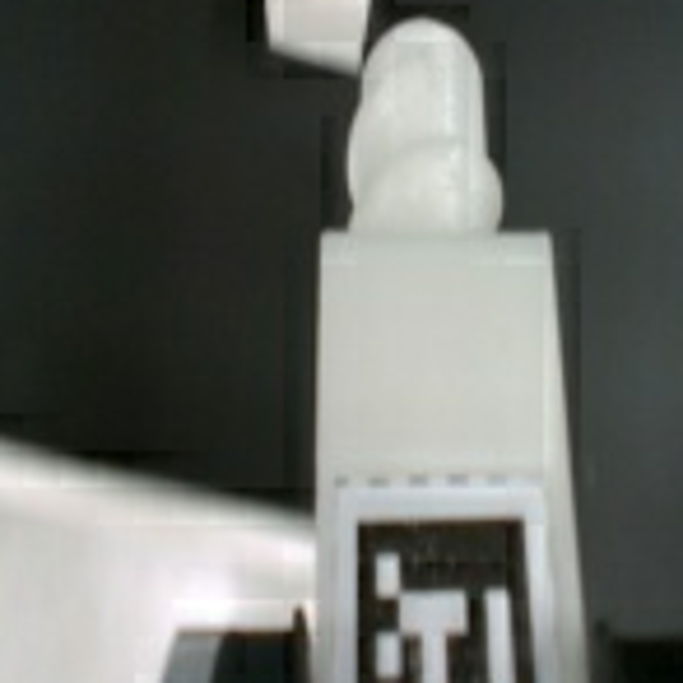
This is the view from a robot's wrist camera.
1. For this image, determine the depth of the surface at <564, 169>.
234 mm
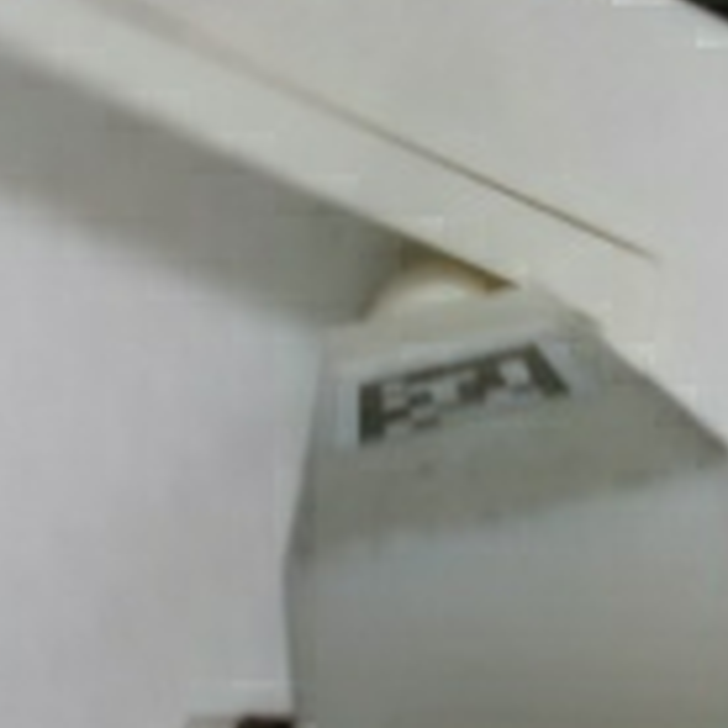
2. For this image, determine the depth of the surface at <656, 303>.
115 mm
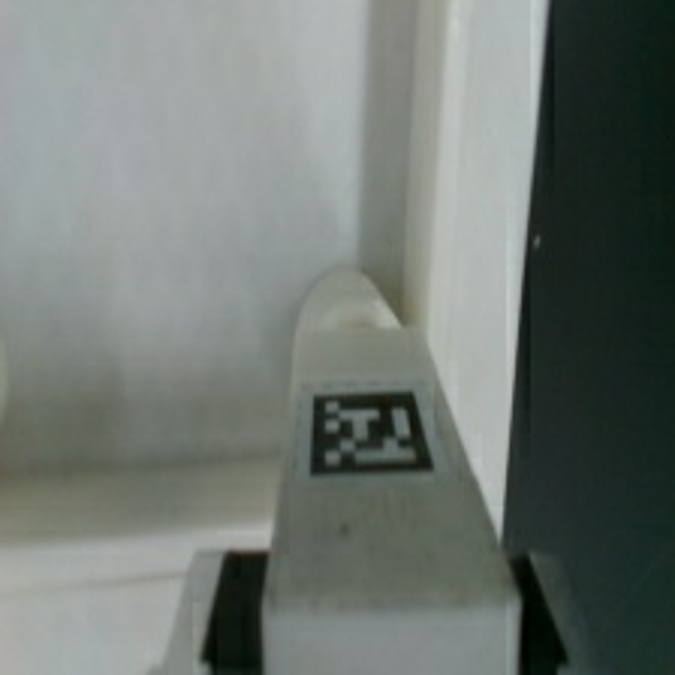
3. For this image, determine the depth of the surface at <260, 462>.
154 mm
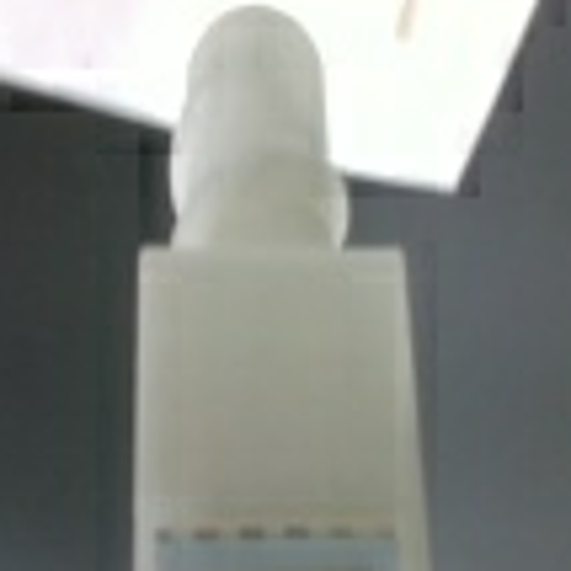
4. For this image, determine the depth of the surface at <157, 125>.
199 mm
